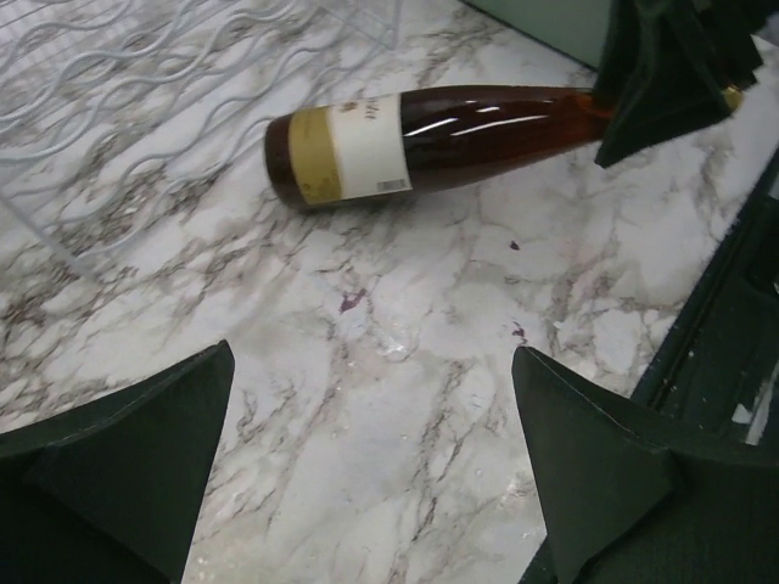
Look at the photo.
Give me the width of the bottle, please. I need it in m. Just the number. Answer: 0.068
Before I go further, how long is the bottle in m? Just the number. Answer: 0.239
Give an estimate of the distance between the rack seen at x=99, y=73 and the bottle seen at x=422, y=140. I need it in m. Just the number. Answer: 0.346
